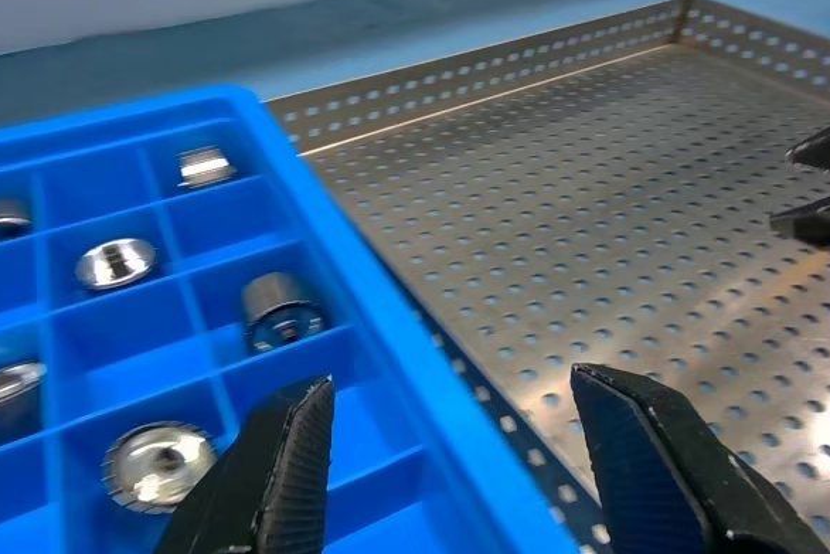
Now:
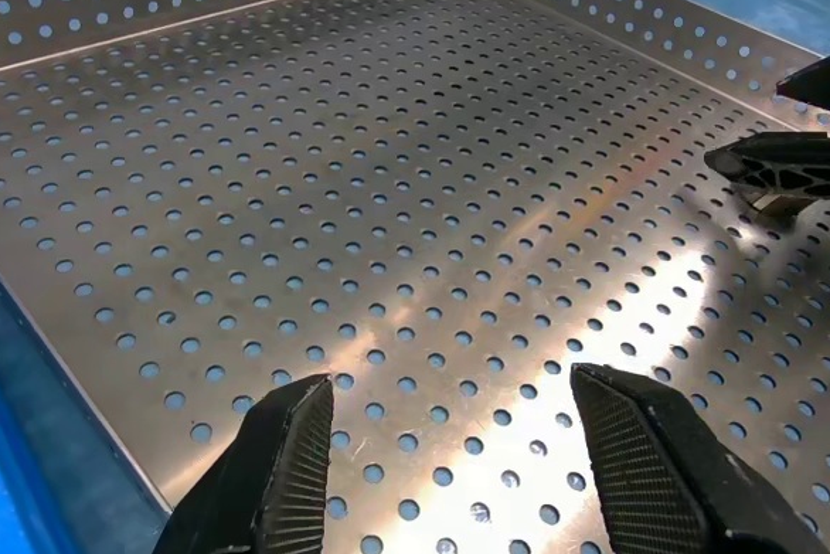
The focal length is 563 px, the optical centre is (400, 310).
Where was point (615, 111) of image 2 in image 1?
out of view
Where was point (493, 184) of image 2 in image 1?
[743, 246]
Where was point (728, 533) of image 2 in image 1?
on the gripper
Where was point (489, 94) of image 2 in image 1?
[733, 166]
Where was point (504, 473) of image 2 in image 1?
hidden
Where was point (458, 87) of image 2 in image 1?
[702, 160]
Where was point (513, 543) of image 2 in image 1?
hidden
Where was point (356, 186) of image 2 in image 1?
[618, 241]
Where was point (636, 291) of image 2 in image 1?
out of view
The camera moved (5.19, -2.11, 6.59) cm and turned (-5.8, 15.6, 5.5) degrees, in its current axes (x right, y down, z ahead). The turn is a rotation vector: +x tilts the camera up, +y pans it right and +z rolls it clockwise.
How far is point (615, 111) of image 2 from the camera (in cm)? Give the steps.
In image 1: out of view, so can't triangulate
Depth ≈ 35.5 cm
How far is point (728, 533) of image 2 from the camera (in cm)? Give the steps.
In image 1: it moves with the camera, so can't triangulate
Depth ≈ 6.0 cm
